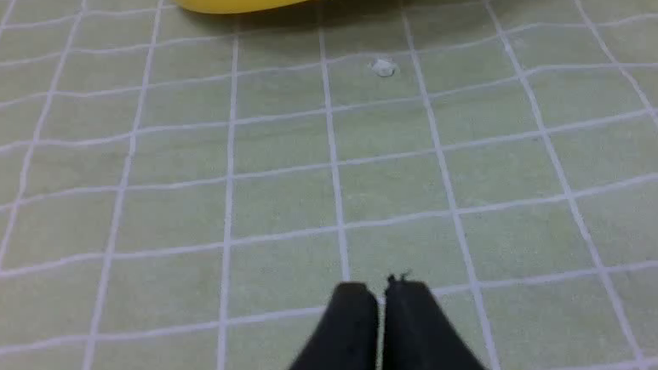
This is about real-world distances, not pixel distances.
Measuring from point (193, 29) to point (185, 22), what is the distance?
11 mm

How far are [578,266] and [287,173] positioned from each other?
0.433 ft

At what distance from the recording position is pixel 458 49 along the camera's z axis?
1.304 feet

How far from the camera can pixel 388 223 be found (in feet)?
1.044

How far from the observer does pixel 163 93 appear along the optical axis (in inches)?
15.80

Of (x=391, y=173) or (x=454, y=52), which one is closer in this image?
(x=391, y=173)

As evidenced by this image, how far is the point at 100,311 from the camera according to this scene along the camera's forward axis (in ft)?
0.998

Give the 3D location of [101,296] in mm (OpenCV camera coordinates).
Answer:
(-89, 44, 310)

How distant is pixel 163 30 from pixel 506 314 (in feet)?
0.881

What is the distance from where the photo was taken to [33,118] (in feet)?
1.308

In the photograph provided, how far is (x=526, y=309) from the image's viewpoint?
0.280 meters

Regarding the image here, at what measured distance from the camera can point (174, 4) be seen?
466 mm

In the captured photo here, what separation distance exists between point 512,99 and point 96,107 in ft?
0.688

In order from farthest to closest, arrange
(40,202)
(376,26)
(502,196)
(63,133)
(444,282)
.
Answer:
(376,26) → (63,133) → (40,202) → (502,196) → (444,282)

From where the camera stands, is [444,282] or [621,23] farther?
[621,23]

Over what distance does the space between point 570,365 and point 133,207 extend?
0.194 metres

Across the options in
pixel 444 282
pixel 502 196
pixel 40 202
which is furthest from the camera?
pixel 40 202

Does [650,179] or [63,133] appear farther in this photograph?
[63,133]

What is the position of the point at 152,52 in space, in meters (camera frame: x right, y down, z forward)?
(-0.098, -0.074, 0.430)

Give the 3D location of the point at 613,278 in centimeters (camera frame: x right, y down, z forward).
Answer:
(10.6, 3.5, 28.4)

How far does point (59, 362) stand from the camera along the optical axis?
0.954 feet

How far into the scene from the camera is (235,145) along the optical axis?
1.199ft

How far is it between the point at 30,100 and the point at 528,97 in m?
0.256
